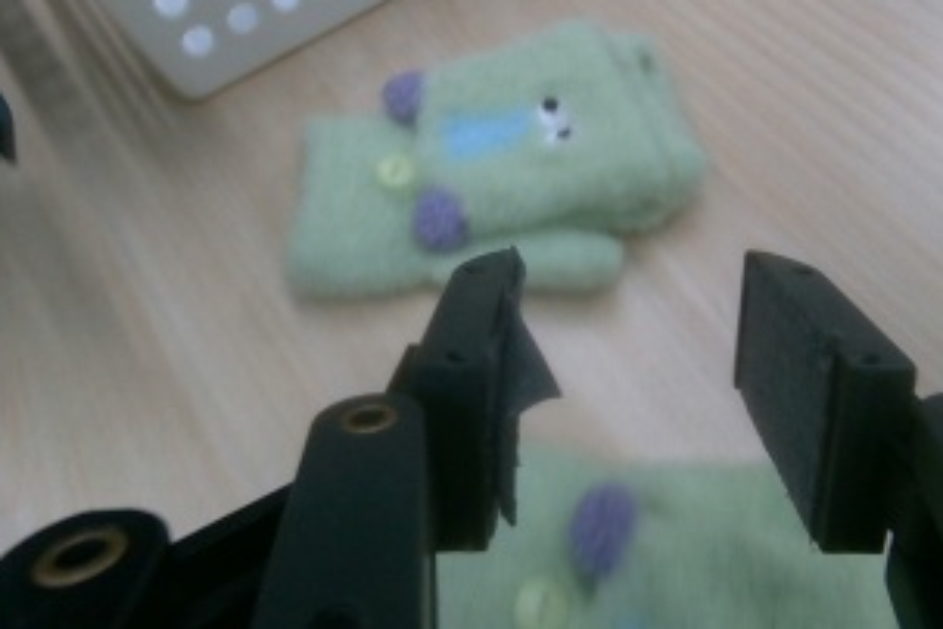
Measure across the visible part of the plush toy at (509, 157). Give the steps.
Real size ≈ 11.4 cm
Edges: (306, 163), (698, 152)
Apparent size = √((698 − 306)² + (163 − 152)²) = 392 px
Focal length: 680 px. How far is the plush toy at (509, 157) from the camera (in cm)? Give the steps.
Distance from the camera = focal length × real size / apparent size = 680 × 11.4 / 392 = 19.8 cm
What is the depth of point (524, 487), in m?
0.147
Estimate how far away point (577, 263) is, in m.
0.185
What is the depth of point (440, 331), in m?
0.079
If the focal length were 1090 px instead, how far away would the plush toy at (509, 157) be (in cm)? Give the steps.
Distance from the camera = focal length × real size / apparent size = 1090 × 11.4 / 392 = 31.7 cm
